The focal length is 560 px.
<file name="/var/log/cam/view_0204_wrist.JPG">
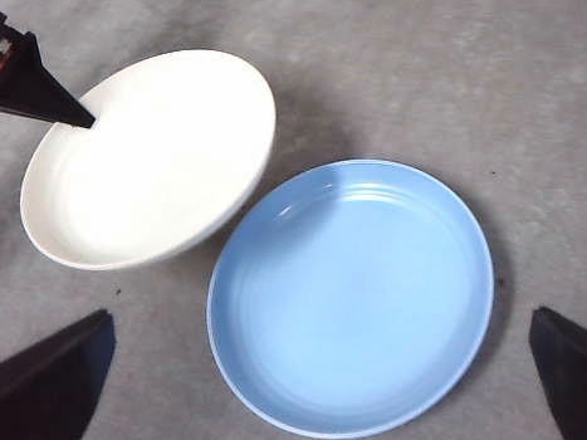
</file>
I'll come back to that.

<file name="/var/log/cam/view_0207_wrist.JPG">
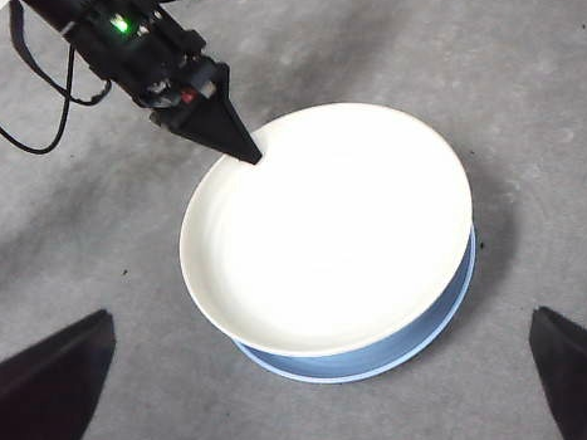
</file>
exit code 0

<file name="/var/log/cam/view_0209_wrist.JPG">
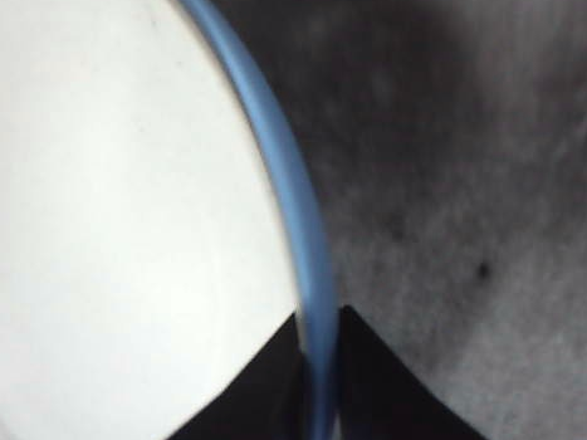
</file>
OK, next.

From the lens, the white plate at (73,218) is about 18 cm away.
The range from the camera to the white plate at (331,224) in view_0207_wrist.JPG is 41 cm.
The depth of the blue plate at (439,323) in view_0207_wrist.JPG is 36 cm.
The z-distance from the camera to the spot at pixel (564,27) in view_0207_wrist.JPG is 49 cm.
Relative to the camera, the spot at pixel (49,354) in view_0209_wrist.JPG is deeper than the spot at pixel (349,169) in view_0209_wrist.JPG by 4 cm.
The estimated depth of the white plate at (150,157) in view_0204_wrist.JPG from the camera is 45 cm.
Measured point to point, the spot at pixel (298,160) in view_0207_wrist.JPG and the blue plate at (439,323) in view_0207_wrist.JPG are 16 cm apart.
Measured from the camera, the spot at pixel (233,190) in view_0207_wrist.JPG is 44 cm away.
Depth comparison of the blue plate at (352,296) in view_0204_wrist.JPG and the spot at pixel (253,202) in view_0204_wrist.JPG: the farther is the spot at pixel (253,202) in view_0204_wrist.JPG.
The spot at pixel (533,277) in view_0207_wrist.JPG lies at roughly 39 cm from the camera.
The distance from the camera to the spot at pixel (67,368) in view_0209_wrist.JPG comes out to 19 cm.
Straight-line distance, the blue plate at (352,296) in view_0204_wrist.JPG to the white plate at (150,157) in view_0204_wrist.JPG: 19 cm.
